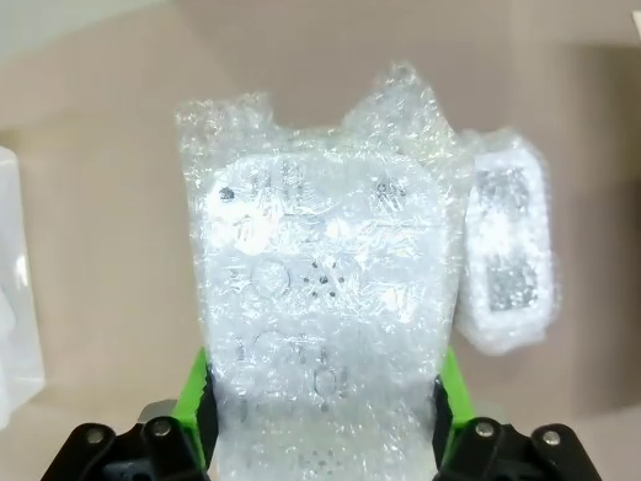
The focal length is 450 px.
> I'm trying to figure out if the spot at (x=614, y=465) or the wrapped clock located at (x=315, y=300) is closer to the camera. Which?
That's the wrapped clock located at (x=315, y=300).
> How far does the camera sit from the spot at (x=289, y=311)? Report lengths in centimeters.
Somewhere near 11.8 cm.
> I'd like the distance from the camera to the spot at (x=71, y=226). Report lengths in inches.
I'd say 17.0 in.
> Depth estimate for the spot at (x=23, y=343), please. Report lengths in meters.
Depth: 0.408 m.
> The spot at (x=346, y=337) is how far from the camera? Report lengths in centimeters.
11.9 cm or so.
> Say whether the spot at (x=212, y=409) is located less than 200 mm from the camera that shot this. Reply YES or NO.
YES
